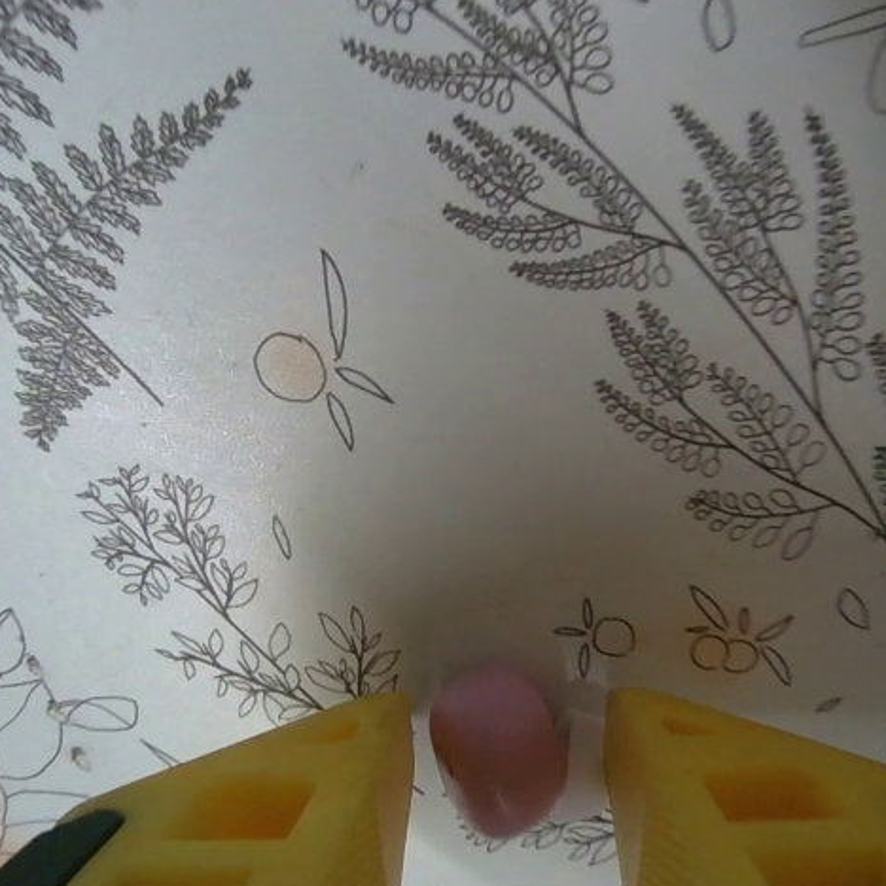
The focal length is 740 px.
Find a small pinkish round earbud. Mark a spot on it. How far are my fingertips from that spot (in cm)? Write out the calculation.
Where the fingertips would meet: at (508, 725), depth ≈ 9.3 cm
Small pinkish round earbud: at (500, 748), depth ≈ 9.0 cm
Ahead = object depth - fingertip depth = 9.0 - 9.3 = -0.3 cm
Right of the fingertips ≈ -0.1 cm
Down from the fingertips ≈ 0.2 cm
Straight-line distance = √(ahead² + right² + down²) = √((-0.3)² + (-0.1)² + 0.2²) = 0.4 cm
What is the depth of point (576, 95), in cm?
7.6
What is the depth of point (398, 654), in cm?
9.6
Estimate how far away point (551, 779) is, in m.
0.093
